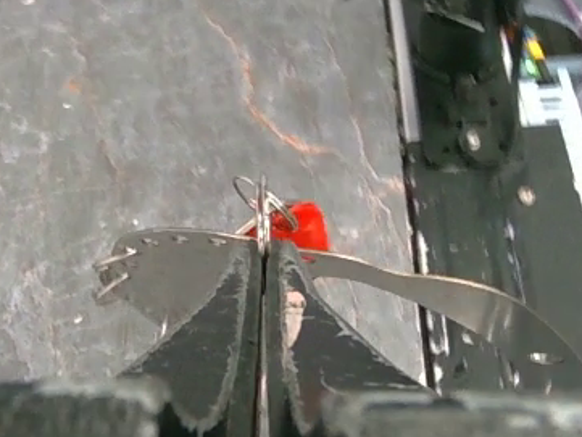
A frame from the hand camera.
[request] The spot at pixel x=7, y=355 — depth?
[reply] 45.9 cm
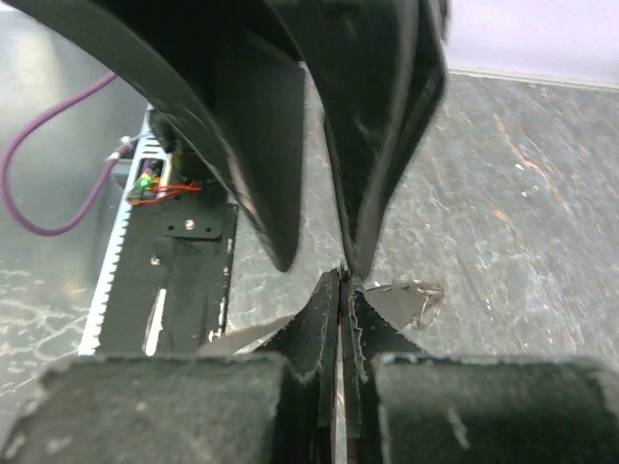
[request] The spot at pixel x=592, y=99 — depth?
[reply] 65.8 cm
